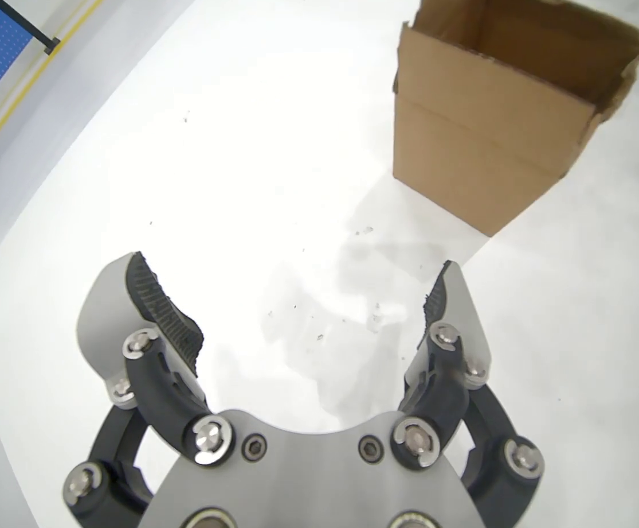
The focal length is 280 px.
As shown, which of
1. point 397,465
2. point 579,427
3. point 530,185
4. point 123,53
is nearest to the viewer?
point 397,465

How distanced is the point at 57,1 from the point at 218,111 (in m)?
2.765

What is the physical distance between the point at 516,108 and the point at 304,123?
17.5 centimetres

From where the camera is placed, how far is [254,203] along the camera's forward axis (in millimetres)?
226

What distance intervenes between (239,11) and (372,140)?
0.765ft

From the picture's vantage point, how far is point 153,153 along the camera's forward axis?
26.5 cm

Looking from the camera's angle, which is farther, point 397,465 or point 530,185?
point 530,185

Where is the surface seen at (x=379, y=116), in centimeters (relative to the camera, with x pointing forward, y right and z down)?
(21.6, 4.8, -11.8)

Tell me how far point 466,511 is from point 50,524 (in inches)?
14.57

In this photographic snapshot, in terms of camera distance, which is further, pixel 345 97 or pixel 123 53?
pixel 123 53

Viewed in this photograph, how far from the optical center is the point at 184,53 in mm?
284

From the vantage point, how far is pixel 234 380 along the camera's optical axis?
20.0 cm

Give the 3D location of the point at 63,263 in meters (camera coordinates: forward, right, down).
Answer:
(0.264, -0.266, 0.000)

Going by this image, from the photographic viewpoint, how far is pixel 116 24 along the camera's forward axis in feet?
4.971

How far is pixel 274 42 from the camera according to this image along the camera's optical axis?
25.7cm

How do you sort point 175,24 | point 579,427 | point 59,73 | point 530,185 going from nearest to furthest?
point 530,185 < point 579,427 < point 175,24 < point 59,73

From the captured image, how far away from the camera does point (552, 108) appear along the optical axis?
0.267 feet

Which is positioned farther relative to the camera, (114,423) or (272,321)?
(272,321)

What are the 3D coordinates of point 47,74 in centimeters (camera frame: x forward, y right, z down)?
(159.8, -184.2, -128.2)

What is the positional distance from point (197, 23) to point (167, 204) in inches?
8.92

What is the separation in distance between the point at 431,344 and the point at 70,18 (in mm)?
3052

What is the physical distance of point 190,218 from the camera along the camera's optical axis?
23.8 centimetres

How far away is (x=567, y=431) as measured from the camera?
14.9 cm
